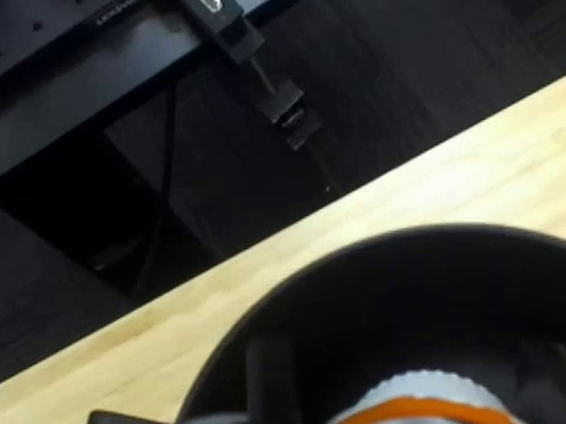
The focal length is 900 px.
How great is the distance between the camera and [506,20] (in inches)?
51.82

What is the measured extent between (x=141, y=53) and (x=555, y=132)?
23.0cm

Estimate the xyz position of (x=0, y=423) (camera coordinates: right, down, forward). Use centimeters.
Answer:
(-10.1, 7.5, 31.0)

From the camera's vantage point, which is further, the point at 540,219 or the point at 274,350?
the point at 540,219

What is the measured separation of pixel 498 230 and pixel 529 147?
0.11 meters

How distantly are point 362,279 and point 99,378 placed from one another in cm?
13.0

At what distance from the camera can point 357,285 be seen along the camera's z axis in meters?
0.22

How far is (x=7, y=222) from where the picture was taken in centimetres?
136.8

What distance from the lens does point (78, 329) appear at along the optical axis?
1282 mm

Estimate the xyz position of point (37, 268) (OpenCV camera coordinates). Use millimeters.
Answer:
(-369, 85, 1331)

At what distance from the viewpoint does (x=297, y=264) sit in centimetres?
30.9

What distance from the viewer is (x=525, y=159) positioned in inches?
11.92

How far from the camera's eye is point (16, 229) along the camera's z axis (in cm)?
135.9

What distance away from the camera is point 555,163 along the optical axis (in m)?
0.30

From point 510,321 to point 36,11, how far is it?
32.6cm

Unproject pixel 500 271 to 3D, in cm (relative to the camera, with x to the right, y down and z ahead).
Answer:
(5.1, 1.4, 21.4)

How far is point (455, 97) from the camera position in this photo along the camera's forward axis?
4.206 feet

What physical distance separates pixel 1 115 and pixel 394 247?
0.32 meters

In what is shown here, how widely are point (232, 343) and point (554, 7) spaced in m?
1.21
